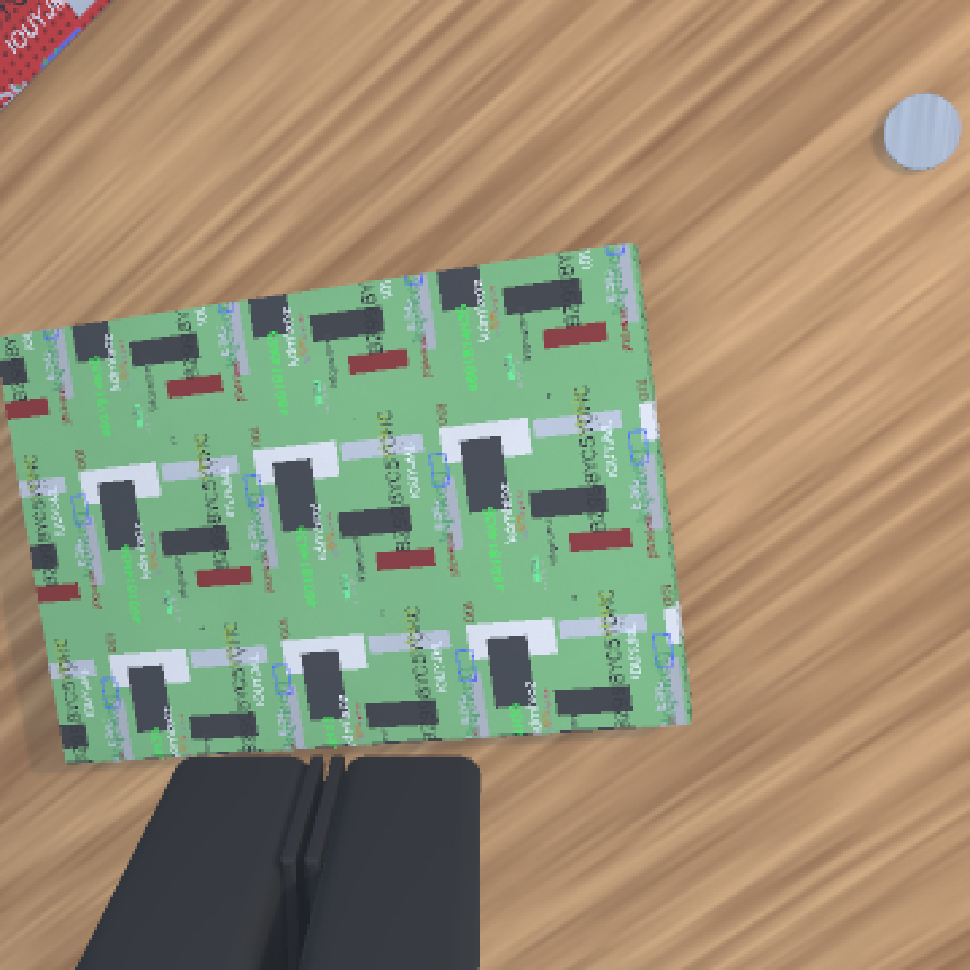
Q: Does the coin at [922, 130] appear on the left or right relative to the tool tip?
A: right
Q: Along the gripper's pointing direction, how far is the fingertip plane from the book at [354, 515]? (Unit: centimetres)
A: approx. 24.3 centimetres
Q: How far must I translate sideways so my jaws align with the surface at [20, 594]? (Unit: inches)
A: left by 5.5 inches
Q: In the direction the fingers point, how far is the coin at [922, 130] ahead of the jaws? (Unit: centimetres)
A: approx. 23.4 centimetres
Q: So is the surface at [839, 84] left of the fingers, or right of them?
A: right
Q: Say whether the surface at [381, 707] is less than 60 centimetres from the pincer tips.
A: yes
